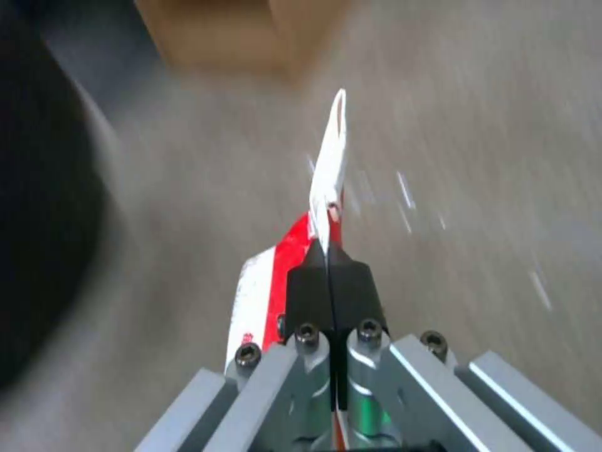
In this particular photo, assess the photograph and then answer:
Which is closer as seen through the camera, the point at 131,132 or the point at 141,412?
the point at 141,412

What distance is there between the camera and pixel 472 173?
0.382 meters

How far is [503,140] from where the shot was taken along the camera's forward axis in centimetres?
39.2

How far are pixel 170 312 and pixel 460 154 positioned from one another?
1.361 ft

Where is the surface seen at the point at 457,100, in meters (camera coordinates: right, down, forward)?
(0.228, -0.132, 0.448)

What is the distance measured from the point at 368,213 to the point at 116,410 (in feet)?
1.169

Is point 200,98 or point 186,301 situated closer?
point 186,301

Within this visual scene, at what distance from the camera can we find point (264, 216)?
44.8cm

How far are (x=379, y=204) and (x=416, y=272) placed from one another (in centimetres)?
8.6

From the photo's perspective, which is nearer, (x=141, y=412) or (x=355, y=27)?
(x=141, y=412)

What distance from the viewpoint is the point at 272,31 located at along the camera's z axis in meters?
0.540

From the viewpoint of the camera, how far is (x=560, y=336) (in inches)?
10.79

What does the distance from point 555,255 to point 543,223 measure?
3.1cm

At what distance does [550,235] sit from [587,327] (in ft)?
0.251

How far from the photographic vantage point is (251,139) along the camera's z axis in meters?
0.544

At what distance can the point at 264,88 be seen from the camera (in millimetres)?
613

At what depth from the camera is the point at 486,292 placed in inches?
12.22

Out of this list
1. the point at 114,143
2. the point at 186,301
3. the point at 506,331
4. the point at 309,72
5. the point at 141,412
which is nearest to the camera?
the point at 506,331

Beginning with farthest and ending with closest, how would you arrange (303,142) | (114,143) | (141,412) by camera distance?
(114,143), (303,142), (141,412)

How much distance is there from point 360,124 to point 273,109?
0.563 ft

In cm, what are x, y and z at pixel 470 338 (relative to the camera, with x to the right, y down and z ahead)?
(16.3, 8.5, 29.4)

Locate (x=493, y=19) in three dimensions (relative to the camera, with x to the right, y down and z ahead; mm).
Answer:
(323, -254, 513)

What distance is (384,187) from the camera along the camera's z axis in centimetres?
41.1
